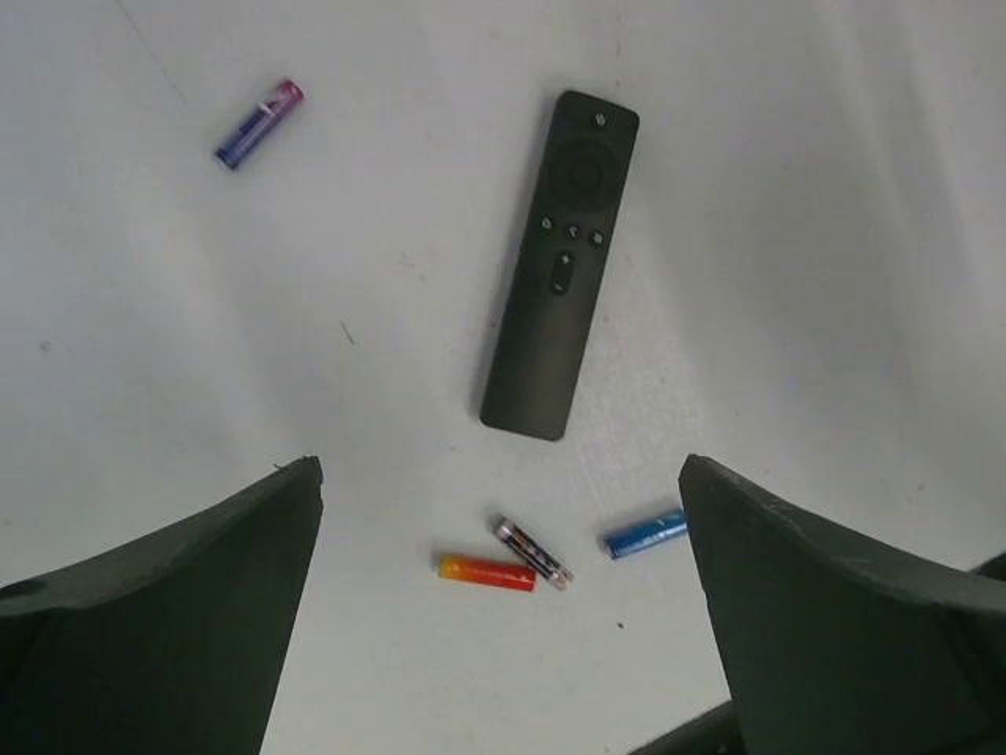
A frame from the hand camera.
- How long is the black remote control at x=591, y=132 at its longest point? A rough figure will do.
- 6 in.
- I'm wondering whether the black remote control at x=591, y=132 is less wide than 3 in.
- Yes.
